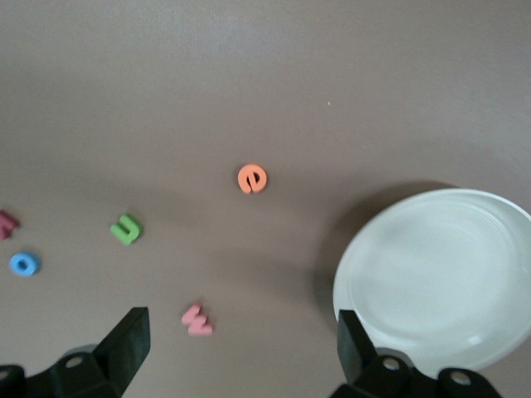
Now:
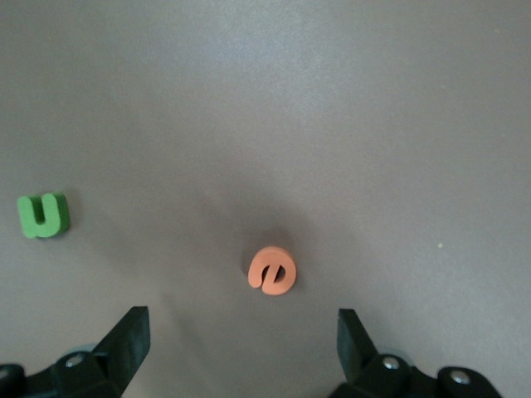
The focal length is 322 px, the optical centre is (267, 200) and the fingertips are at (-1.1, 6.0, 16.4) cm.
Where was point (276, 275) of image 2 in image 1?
[255, 179]
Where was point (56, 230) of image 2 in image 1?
[137, 232]
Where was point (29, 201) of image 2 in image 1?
[116, 226]
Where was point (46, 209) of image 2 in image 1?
[126, 224]
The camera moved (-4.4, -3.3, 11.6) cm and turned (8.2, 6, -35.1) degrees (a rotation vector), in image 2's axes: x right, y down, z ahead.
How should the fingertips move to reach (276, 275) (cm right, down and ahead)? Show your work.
Match in image 1: (255, 179)
Lens distortion: small
Corrected for the turn = (255, 179) rotated by (-8.2, -6, 35.1) degrees = (224, 209)
Shift in y = 209 - 275 = -66 px
Pixels from centre = 209 - 200 = 9 px
Depth = (focal length * move down - pixels from centre * move ahead) / shift = (322 * (-3.3) - 9 * 11.6) / (-66) = (-1062.6 - 104.4) / (-66) = -1167 / (-66) = 17.7 cm
Right of the camera = (x - centre x) * depth / focal length = (276 - 267) * 17.7 / 322 = 0.5 cm
Down from the camera = (y - centre y) * depth / focal length = (275 - 200) * 17.7 / 322 = 4.1 cm
Offset = (right, down, depth) - fingertips = (0.5, 4.1, 17.7) - (-1.1, 6.0, 16.4) = (1.6, -1.9, 1.3) cm
Between the fingers? maybe
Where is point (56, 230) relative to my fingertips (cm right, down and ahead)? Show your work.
Match in image 1: (137, 232)
Lens distortion: small
Corrected for the turn = (137, 232) rotated by (-8.2, -6, 35.1) degrees = (88, 183)
Shift in y = 183 - 230 = -47 px
Pixels from centre = 183 - 200 = -17 px
Depth = (focal length * move down - pixels from centre * move ahead) / shift = (322 * (-3.3) - (-17) * 11.6) / (-47) = (-1062.6 - (-197.2)) / (-47) = -865.4 / (-47) = 18.4 cm
Right of the camera = (x - centre x) * depth / focal length = (56 - 267) * 18.4 / 322 = -12.1 cm
Down from the camera = (y - centre y) * depth / focal length = (230 - 200) * 18.4 / 322 = 1.7 cm
Offset = (right, down, depth) - fingertips = (-12.1, 1.7, 18.4) - (-1.1, 6.0, 16.4) = (-11.0, -4.3, 2.0) cm
Between the fingers? no
